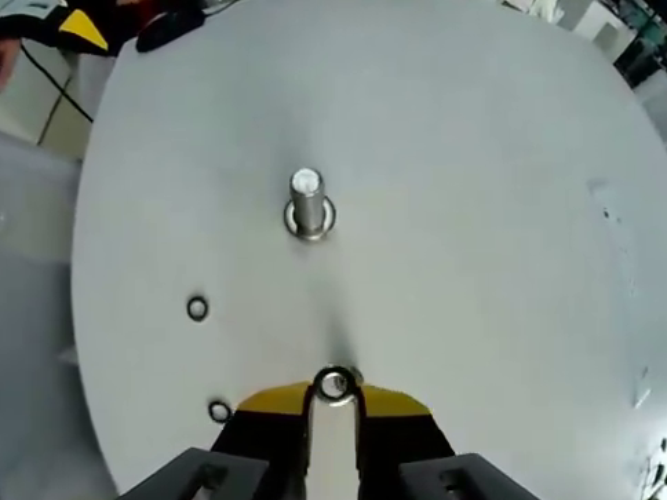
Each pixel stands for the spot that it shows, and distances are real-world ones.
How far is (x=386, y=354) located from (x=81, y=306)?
10.36 inches

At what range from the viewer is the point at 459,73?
276mm

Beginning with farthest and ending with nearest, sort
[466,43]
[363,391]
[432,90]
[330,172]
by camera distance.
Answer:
[466,43] > [432,90] > [330,172] > [363,391]

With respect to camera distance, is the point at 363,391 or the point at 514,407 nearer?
the point at 363,391

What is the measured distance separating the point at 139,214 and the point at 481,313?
29.2cm

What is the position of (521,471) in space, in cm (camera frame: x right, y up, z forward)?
(17.0, -19.2, 16.0)

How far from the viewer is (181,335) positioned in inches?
7.36

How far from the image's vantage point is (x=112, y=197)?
0.217 meters

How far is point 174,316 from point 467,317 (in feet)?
0.718

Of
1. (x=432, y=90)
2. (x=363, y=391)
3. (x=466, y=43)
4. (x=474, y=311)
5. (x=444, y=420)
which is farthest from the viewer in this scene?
(x=466, y=43)

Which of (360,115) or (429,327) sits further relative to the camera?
(360,115)

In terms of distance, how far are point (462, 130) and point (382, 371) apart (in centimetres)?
22.8

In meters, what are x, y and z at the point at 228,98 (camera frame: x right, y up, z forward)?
(-0.103, 0.152, 0.250)

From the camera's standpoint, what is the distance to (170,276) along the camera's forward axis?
0.653 feet

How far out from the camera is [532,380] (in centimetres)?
18.5

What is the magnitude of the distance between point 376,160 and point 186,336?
0.202 m

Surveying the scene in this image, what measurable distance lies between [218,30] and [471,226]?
1.285 ft

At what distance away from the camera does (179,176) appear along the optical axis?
0.223 metres

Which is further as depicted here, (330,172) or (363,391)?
(330,172)

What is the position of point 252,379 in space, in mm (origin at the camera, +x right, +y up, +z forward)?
(-55, -89, 181)

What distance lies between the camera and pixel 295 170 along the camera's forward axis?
0.227m

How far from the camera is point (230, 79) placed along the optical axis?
259 millimetres

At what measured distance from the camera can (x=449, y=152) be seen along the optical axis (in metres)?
0.239
